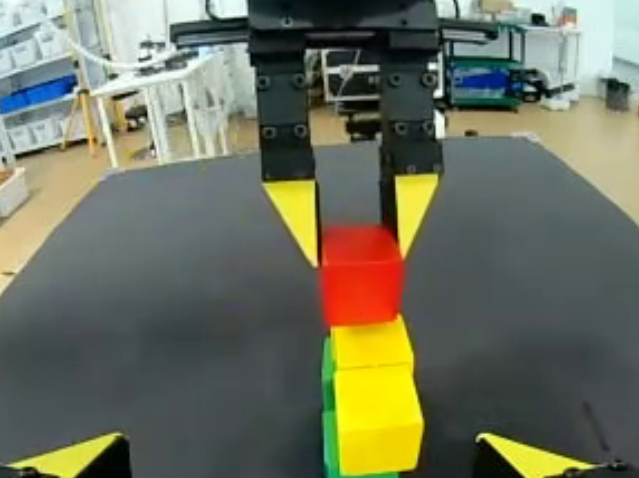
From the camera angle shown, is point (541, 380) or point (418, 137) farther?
point (541, 380)

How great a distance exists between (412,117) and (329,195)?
13.77 inches

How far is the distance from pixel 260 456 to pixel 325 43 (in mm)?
213

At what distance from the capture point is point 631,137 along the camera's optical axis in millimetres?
3044

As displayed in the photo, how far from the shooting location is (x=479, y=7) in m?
3.889

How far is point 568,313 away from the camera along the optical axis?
0.322 metres

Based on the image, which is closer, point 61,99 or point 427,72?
point 427,72

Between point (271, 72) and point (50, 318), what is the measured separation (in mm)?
322

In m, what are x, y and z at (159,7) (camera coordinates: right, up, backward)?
(-1.423, 2.113, -3.739)

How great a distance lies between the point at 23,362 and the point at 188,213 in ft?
0.866

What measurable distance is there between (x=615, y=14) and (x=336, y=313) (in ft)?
17.515

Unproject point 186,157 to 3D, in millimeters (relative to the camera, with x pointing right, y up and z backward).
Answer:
(-890, 558, -3074)

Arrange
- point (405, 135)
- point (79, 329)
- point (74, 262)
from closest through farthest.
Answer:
point (405, 135) → point (79, 329) → point (74, 262)

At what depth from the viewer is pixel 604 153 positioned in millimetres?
2743

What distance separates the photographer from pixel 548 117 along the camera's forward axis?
3.515 metres

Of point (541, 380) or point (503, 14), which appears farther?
point (503, 14)

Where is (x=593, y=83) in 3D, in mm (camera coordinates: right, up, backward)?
(2842, 1680, -4168)

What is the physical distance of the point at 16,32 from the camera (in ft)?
11.182

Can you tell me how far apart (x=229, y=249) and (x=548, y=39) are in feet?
14.888

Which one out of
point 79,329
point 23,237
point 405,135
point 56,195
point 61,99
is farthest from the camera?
point 61,99

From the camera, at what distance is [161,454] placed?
243 millimetres

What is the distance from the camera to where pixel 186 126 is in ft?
12.176

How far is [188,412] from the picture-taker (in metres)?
0.272
